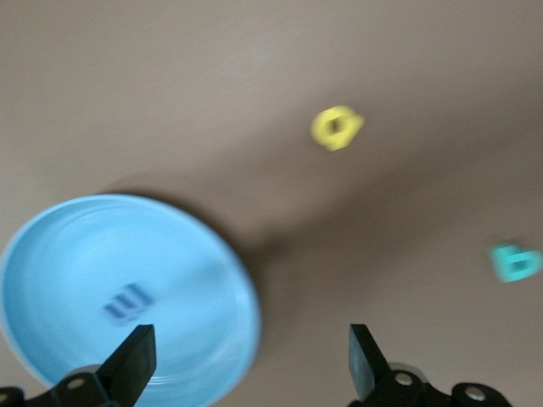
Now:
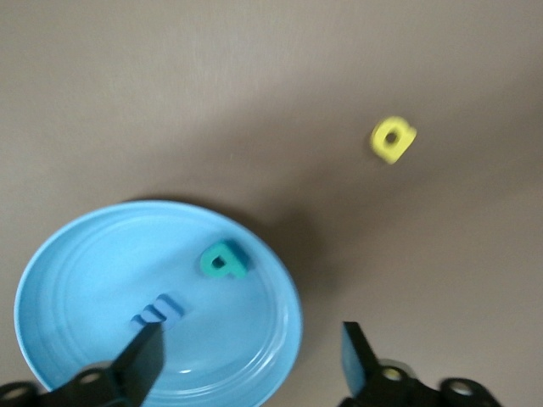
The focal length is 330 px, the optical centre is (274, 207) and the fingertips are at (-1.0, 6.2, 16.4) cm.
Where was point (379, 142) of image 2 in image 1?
[321, 132]
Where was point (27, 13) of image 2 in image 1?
out of view
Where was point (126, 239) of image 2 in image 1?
[94, 231]
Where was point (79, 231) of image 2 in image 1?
[51, 223]
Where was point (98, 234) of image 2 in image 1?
[68, 226]
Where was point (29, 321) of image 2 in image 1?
[14, 311]
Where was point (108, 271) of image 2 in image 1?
[80, 262]
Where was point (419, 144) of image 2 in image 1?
[368, 131]
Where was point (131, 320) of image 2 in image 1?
[102, 308]
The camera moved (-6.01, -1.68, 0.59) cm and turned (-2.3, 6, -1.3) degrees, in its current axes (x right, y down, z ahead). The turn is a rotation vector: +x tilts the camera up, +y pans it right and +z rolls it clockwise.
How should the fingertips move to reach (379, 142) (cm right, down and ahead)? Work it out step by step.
Match in image 1: (321, 132)
Lens distortion: small
Without the rotation = (321, 132) rotated by (2.3, -6, 1.3) degrees = (288, 119)
Disparity in x = 288 - 379 = -91 px
Pixels from centre = 288 - 274 = 14 px
Depth = (focal length * move right - pixels from centre * move ahead) / disparity = (330 * (-6.01) - 14 * 0.59) / (-91) = (-1983.3 - 8.26) / (-91) = -1991.56 / (-91) = 21.9 cm
Right of the camera = (x - centre x) * depth / focal length = (379 - 274) * 21.9 / 330 = 7.0 cm
Down from the camera = (y - centre y) * depth / focal length = (142 - 207) * 21.9 / 330 = -4.3 cm
Offset = (right, down, depth) - fingertips = (7.0, -4.3, 21.9) - (-1.0, 6.2, 16.4) = (8.0, -10.5, 5.5) cm
Would the fingertips close on that exact spot? no
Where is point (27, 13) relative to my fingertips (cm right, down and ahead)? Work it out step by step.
Match in image 1: out of view, so can't triangulate
Depth by eye: about 19.2 cm
Right of the camera = (x - centre x) * depth / focal length = (27 - 274) * 19.2 / 330 = -14.4 cm
Down from the camera = (y - centre y) * depth / focal length = (13 - 207) * 19.2 / 330 = -11.3 cm
Offset = (right, down, depth) - fingertips = (-14.4, -11.3, 19.2) - (-1.0, 6.2, 16.4) = (-13.4, -17.5, 2.8) cm
Would the fingertips close on that exact spot? no
